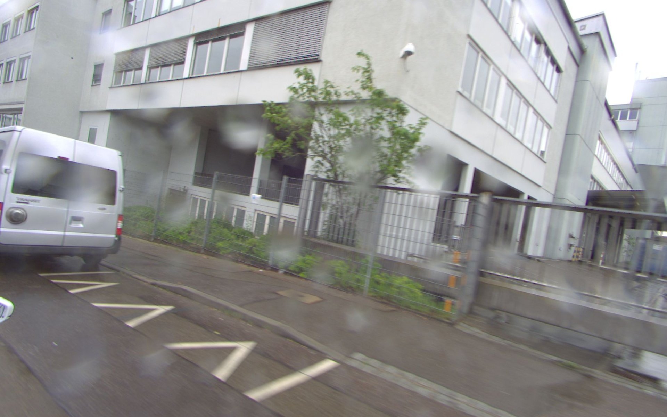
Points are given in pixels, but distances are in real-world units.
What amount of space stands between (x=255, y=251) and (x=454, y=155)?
810cm

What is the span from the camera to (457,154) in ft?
41.6

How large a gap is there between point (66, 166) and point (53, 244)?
129 cm

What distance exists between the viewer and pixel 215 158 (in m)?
21.9

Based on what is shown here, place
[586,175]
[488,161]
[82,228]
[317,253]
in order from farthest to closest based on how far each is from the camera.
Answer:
[586,175], [488,161], [317,253], [82,228]

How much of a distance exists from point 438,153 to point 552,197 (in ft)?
46.9

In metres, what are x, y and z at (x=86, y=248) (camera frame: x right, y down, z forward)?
(-4.48, 0.53, 6.18)

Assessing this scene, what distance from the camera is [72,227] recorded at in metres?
5.95

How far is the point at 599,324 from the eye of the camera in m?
5.49

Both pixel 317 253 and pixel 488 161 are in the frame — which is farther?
pixel 488 161

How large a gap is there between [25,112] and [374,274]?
1050 inches

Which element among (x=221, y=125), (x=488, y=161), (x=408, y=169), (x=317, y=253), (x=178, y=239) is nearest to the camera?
(x=317, y=253)

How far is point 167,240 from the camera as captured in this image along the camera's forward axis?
34.2 feet

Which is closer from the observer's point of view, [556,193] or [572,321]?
[572,321]

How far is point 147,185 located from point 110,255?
18763 millimetres

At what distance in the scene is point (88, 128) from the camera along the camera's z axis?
76.1ft

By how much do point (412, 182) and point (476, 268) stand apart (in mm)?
5184

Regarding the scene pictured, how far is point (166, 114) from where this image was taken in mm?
18272

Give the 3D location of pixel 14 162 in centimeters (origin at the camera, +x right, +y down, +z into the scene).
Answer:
(-466, -78, 499)

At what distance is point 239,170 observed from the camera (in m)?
23.3

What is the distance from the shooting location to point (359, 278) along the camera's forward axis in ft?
23.1

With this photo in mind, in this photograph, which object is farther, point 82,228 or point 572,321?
point 82,228

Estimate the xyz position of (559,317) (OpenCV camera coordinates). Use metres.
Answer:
(3.80, 1.62, 5.79)
